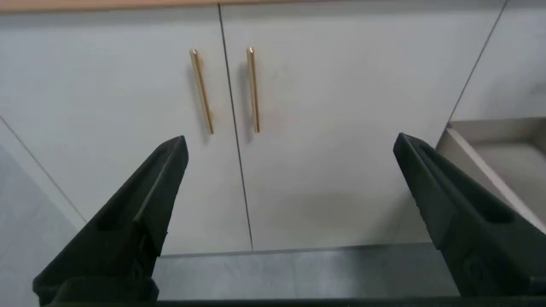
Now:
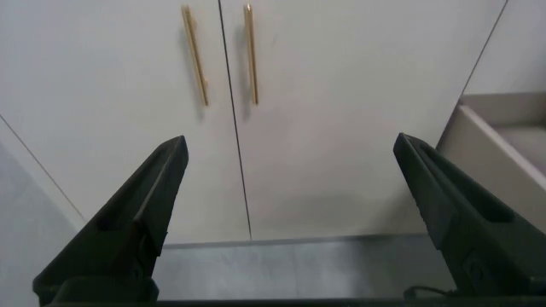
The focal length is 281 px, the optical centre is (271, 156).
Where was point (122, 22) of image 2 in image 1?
[135, 61]
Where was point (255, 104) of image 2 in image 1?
[257, 130]
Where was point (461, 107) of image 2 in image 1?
[449, 129]
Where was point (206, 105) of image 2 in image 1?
[211, 132]
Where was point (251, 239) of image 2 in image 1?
[252, 249]
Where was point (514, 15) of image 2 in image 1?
[496, 52]
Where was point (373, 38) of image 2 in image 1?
[366, 72]
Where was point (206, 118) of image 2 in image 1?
[211, 143]
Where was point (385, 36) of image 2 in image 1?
[377, 70]
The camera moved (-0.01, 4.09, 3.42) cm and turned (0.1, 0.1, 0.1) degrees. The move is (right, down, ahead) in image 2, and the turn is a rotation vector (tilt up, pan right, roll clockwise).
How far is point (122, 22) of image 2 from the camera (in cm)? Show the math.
Same point in image 1: (135, 61)
Lens distortion: small
Corrected for the turn = (135, 61) rotated by (-0.1, -0.1, -0.1) degrees = (134, 62)
Parallax in y = 62 - 22 = 40 px
Pixels from centre = 62 - 156 = -94 px
Depth = (focal length * move down - pixels from centre * move ahead) / parallax = (281 * 4.09 - (-94) * 3.42) / 40 = (1149.29 - (-321.48)) / 40 = 1470.77 / 40 = 36.8 cm
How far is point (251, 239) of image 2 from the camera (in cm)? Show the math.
Same point in image 1: (252, 249)
Lens distortion: small
Corrected for the turn = (252, 249) rotated by (-0.1, -0.1, -0.1) degrees = (252, 250)
Parallax in y = 250 - 239 = 11 px
Pixels from centre = 250 - 156 = 94 px
Depth = (focal length * move down - pixels from centre * move ahead) / parallax = (281 * 4.09 - 94 * 3.42) / 11 = (1149.29 - 321.48) / 11 = 827.81 / 11 = 75.3 cm
